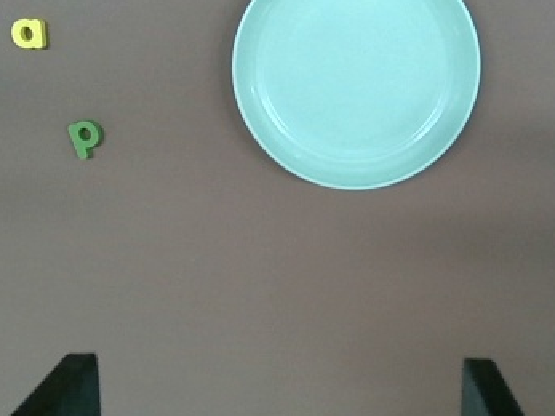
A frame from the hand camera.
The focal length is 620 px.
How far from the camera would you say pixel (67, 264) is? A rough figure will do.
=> About 597 mm
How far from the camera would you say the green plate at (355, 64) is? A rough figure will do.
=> About 502 mm
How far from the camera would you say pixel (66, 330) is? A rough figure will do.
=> About 623 mm
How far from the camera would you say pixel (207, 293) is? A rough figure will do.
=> About 596 mm
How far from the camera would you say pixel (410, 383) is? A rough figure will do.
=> About 612 mm
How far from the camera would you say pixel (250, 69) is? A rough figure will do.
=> About 501 mm
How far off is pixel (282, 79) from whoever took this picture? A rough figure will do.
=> About 510 mm
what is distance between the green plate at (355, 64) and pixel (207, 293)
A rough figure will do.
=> About 254 mm
